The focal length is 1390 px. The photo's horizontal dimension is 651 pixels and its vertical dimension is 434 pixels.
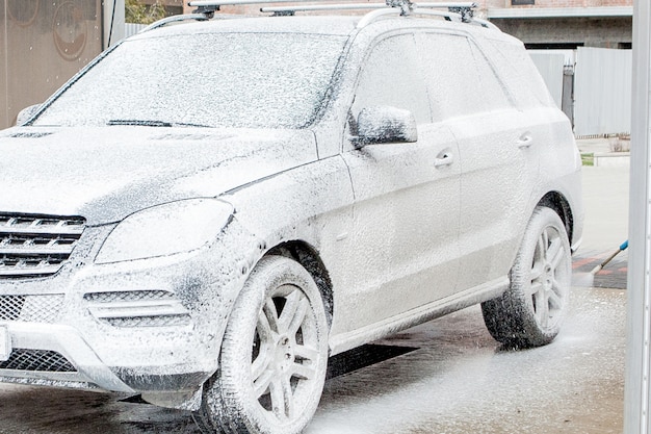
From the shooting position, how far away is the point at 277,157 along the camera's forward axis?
5.65 m

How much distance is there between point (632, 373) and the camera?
3.78m

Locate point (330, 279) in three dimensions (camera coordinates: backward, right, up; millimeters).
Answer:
(-5816, 20, -262)

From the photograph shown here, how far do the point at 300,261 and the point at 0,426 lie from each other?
60.2 inches

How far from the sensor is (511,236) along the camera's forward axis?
7.42 m

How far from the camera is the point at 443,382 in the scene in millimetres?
6965

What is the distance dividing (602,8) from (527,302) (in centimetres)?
3239

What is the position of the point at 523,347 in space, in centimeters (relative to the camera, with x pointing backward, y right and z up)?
(-791, 113, -74)

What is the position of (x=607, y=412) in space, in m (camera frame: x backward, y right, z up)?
(-6.29, 1.28, -0.89)

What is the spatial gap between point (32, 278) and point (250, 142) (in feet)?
3.80

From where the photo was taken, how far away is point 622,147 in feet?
98.7

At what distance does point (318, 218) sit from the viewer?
18.6 feet

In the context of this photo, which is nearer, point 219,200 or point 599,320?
point 219,200

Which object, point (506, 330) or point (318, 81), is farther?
point (506, 330)

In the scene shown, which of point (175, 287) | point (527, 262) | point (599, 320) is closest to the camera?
point (175, 287)

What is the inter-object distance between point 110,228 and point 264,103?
1.39 m

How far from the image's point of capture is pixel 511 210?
7.43m

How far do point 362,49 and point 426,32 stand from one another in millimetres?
848

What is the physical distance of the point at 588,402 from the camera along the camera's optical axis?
6.50 metres

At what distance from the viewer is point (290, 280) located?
550 centimetres

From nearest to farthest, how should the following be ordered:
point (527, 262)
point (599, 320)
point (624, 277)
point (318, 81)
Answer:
point (318, 81), point (527, 262), point (599, 320), point (624, 277)

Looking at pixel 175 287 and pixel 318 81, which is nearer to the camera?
pixel 175 287

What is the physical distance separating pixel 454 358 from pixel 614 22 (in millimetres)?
34253
